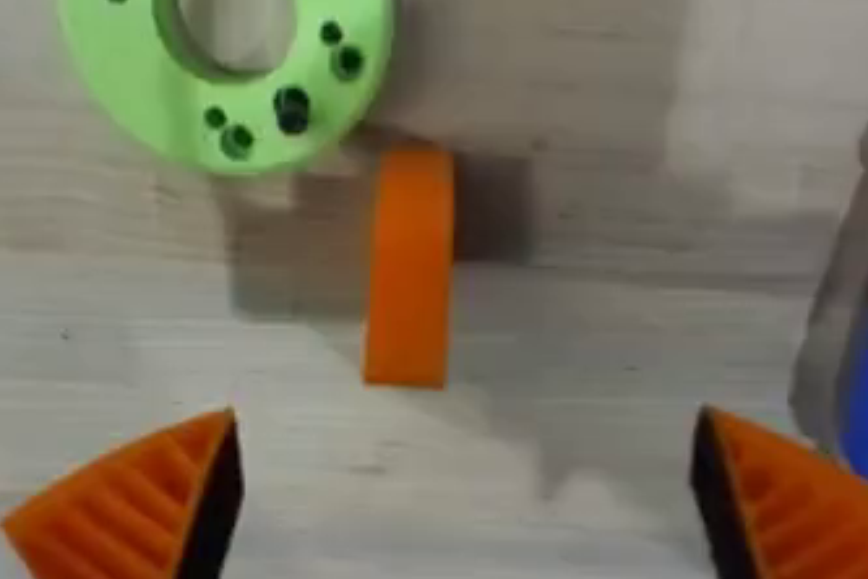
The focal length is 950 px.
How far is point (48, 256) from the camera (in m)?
0.302
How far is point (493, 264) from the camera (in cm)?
30.4
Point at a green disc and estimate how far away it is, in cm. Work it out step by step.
Position in the image: (233, 123)
Edges: (74, 53), (389, 53)
Size in pixels = 389 - 74 = 315 px
Physical size ≈ 8.5 cm
Depth = focal length × physical size / size in pixels = 950 × 8.5 / 315 = 25.6 cm
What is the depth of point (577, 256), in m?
0.303
